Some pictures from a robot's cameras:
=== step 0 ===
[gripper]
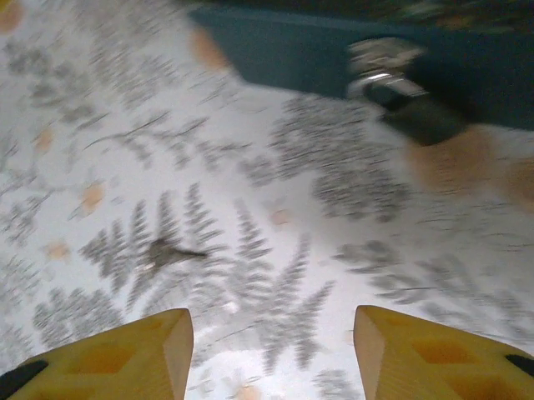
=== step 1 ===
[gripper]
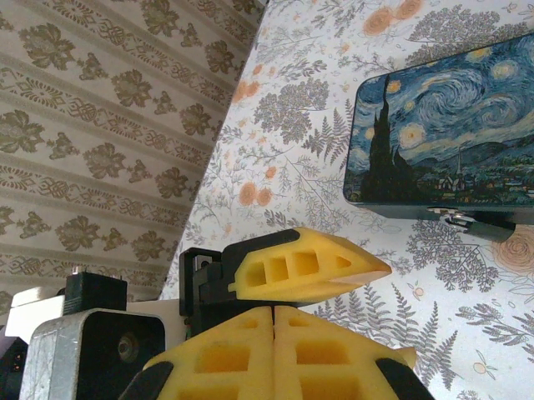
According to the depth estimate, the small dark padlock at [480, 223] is 25.6 centimetres from the camera.
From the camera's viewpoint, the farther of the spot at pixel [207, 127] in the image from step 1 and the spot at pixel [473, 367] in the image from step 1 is the spot at pixel [207, 127] in the image from step 1.
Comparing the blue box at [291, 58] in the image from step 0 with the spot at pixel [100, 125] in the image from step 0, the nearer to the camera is the blue box at [291, 58] in the image from step 0.
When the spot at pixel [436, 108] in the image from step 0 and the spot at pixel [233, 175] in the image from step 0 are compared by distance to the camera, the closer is the spot at pixel [436, 108] in the image from step 0.
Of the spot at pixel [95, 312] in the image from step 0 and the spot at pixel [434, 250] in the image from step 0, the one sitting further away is the spot at pixel [95, 312] in the image from step 0.
